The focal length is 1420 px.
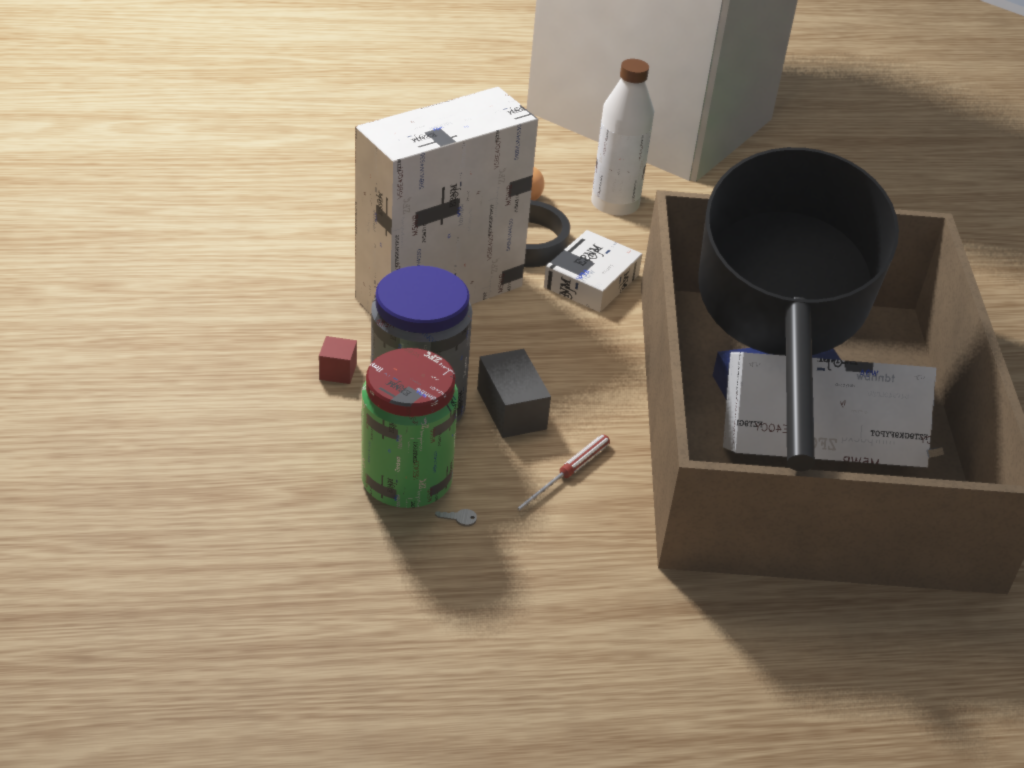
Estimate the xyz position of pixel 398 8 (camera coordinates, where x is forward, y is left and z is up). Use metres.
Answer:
(1.949, 0.156, 0.515)

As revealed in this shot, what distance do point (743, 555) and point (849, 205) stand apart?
36.3 cm

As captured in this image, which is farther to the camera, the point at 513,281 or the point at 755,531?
the point at 513,281

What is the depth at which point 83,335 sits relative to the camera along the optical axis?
1.379 m

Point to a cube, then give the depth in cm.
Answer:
(337, 359), 133.6 cm

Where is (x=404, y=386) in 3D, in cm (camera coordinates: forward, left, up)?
(117.2, 8.9, -0.2)

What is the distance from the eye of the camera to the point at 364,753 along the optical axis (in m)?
1.046

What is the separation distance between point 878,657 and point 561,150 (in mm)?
782

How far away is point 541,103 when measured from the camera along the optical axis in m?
1.743

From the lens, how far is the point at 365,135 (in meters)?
1.313

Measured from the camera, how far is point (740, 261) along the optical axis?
53.22 inches

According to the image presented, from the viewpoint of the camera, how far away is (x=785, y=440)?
4.132 feet

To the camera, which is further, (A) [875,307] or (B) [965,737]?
(A) [875,307]

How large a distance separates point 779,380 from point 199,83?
879 millimetres

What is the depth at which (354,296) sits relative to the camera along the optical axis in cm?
145.7

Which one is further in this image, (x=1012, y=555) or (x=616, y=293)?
(x=616, y=293)

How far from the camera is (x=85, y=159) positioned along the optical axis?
1611 mm

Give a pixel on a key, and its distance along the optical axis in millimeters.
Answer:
(459, 517), 1229 millimeters

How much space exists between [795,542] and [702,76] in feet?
2.051
